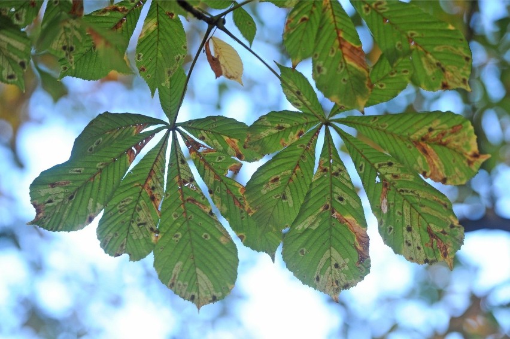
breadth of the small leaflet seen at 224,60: 0.028 m
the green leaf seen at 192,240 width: 0.065 m
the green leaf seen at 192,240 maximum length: 0.149 m
